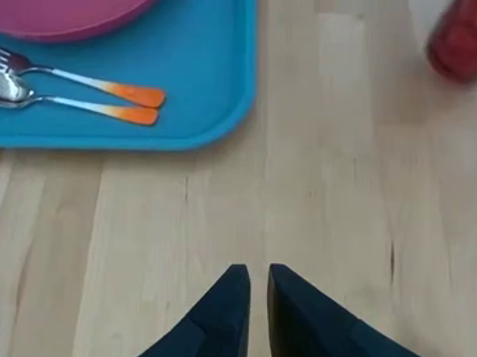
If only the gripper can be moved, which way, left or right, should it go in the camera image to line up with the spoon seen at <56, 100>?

left

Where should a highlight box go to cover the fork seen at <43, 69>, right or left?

left

